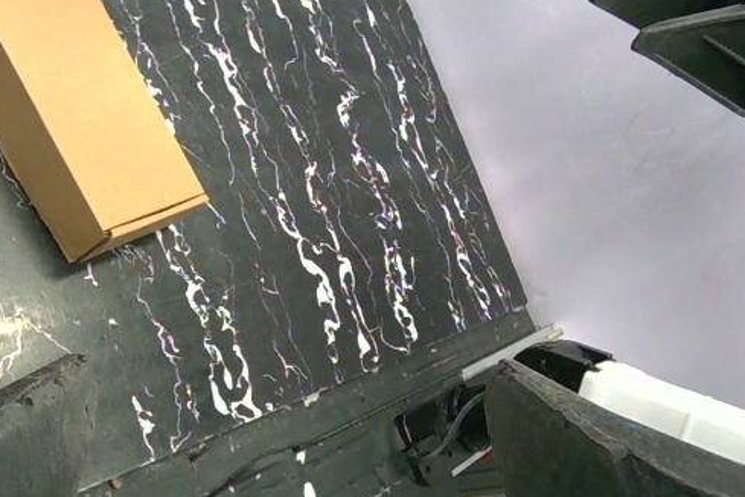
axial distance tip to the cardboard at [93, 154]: 10 in
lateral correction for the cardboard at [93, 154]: left
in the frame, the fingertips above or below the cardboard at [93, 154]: below
